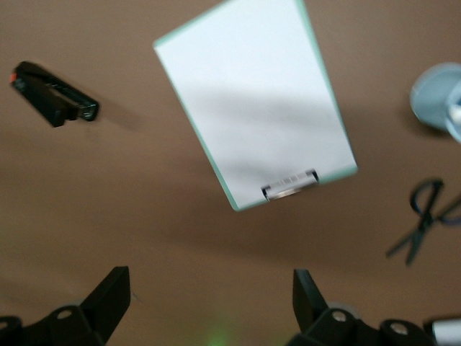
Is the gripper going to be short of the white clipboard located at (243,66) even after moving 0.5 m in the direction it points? no
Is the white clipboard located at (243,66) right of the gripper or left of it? right
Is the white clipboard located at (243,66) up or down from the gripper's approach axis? up
